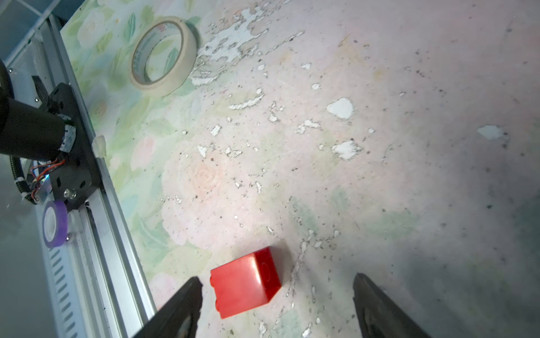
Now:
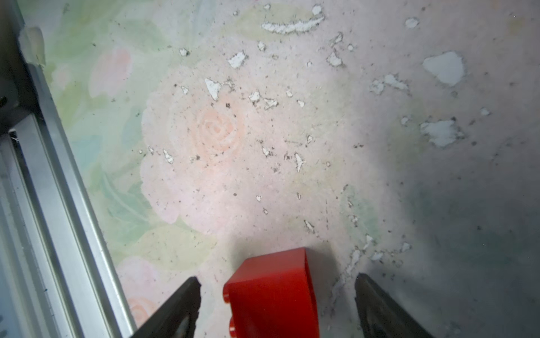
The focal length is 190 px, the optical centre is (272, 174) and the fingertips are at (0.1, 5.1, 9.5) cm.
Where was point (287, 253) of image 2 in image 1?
[257, 251]
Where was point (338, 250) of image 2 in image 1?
[291, 244]
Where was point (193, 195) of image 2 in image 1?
[195, 222]
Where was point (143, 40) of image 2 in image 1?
[160, 130]
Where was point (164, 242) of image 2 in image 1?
[178, 259]
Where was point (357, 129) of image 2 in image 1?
[292, 158]
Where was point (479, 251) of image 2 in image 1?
[388, 227]
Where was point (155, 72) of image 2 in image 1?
[168, 147]
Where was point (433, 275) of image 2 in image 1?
[359, 251]
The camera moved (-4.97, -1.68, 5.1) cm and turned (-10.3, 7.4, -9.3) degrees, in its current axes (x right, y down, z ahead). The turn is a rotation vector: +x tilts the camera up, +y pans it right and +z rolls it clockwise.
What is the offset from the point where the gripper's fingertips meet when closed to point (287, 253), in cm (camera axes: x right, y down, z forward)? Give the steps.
In image 1: (257, 251)
Lens distortion: small
Without the rotation = (257, 251) rotated by (10.3, -7.4, 9.3) degrees = (224, 210)
Parallax in x = 224 - 287 = -63 px
Pixels from centre = 224 - 272 = -48 px
Depth = (focal length * move right - pixels from centre * move ahead) / parallax = (190 * (-4.97) - (-48) * 5.1) / (-63) = (-944.3 - (-244.8)) / (-63) = -699.5 / (-63) = 11.1 cm
Right of the camera ~ 0.9 cm
Down from the camera ~ 4.3 cm
From the fingertips = (right, down, depth) - fingertips = (0.9, 4.3, 11.1) - (0.1, 5.1, 9.5) = (0.8, -0.8, 1.6) cm
Would closing now pinch that exact spot? no
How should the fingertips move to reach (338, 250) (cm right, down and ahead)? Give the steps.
In image 1: (291, 244)
Lens distortion: small
Without the rotation = (291, 244) rotated by (10.3, -7.4, 9.3) degrees = (258, 207)
Parallax in x = 258 - 338 = -80 px
Pixels from centre = 258 - 272 = -14 px
Depth = (focal length * move right - pixels from centre * move ahead) / parallax = (190 * (-4.97) - (-14) * 5.1) / (-80) = (-944.3 - (-71.4)) / (-80) = -872.9 / (-80) = 10.9 cm
Right of the camera ~ 3.8 cm
Down from the camera ~ 4.0 cm
From the fingertips = (right, down, depth) - fingertips = (3.8, 4.0, 10.9) - (0.1, 5.1, 9.5) = (3.7, -1.1, 1.4) cm
Would closing now pinch that exact spot? no
